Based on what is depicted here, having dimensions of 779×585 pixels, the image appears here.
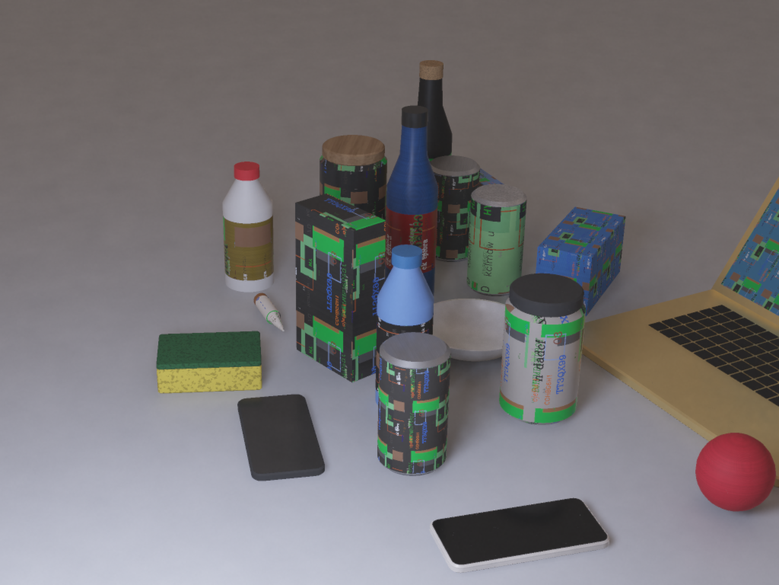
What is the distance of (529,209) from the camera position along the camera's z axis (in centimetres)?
186.5

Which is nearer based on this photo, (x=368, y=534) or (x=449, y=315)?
(x=368, y=534)

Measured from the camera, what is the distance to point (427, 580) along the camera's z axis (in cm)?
111.9

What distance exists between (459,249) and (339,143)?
0.662 ft

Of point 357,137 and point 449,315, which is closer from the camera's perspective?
point 449,315

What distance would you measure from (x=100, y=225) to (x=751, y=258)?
839mm

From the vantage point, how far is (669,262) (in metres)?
1.712

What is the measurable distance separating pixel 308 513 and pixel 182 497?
0.118 m

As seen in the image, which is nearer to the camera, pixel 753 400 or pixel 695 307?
pixel 753 400

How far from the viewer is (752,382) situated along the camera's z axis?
140.7cm

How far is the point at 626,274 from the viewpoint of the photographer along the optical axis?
1.676 m

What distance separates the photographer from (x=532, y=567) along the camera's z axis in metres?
1.137

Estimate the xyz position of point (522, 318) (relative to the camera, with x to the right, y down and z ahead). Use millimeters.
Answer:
(129, 25, 1299)

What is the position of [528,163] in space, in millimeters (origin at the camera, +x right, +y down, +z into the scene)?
(211, -196, 2031)

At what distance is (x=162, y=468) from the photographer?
126.1cm

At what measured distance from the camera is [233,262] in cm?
159.5

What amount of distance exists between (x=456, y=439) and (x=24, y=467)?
16.28 inches
